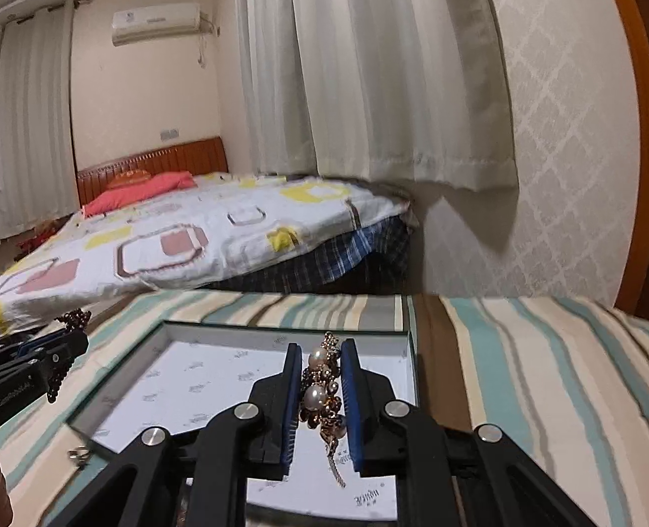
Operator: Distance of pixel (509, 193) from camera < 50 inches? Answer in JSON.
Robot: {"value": true}
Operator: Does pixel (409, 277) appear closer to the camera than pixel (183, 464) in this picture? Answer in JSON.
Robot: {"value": false}
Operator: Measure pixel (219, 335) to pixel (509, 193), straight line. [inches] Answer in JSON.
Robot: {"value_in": 29.7}
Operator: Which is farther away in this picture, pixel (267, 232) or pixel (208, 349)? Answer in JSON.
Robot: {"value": "pixel (267, 232)"}
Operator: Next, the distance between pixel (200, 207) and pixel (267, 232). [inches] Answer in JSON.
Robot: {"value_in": 17.6}
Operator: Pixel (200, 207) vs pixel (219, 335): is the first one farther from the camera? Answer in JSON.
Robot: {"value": true}
